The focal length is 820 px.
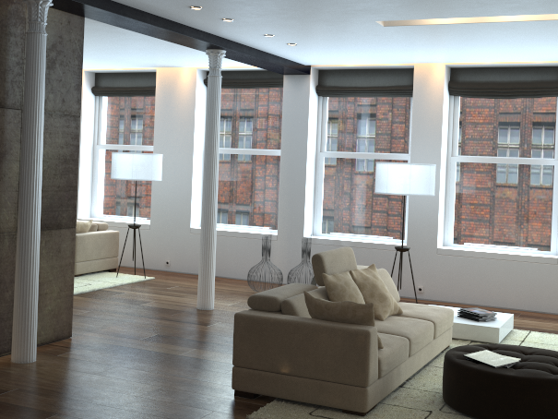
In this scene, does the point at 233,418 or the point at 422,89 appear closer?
the point at 233,418

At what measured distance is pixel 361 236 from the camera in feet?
36.9

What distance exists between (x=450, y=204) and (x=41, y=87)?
6035mm

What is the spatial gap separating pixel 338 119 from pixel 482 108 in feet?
6.48

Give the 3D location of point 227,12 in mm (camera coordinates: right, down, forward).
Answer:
(-466, -1776, 7288)

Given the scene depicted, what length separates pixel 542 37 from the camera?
8013 mm

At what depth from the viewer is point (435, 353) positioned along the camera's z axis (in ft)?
23.4

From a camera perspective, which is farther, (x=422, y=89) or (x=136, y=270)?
(x=136, y=270)

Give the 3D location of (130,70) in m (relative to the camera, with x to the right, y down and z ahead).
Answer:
(-2.28, -2.13, 12.38)

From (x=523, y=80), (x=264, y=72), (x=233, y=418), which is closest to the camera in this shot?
(x=233, y=418)

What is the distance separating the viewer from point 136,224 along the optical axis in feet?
37.3

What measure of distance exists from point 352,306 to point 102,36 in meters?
4.98

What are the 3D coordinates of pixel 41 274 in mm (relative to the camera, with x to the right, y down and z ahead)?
(-2034, 557, 6998)

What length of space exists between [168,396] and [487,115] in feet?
21.0

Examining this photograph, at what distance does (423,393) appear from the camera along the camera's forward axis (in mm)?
6078

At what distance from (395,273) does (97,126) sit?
5420mm

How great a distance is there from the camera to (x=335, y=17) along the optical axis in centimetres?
737

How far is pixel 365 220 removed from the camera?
11.2m

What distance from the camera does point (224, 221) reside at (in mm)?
12089

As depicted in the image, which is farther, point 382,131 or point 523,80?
point 382,131

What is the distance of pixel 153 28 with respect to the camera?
768 cm

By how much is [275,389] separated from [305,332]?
1.53ft

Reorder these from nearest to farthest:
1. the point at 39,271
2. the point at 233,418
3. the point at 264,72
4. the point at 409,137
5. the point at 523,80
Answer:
the point at 233,418, the point at 39,271, the point at 523,80, the point at 409,137, the point at 264,72
